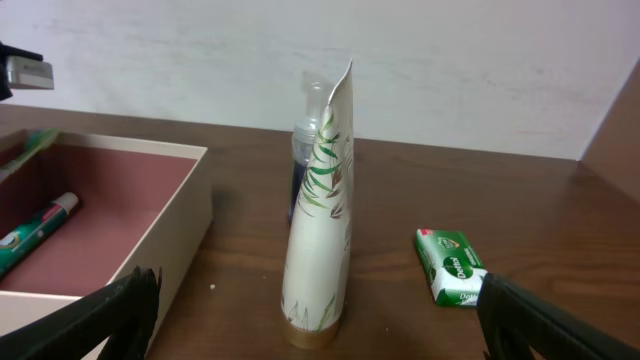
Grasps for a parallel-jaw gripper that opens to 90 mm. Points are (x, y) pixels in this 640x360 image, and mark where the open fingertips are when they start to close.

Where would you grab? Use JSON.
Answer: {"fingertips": [[415, 267], [480, 279]]}

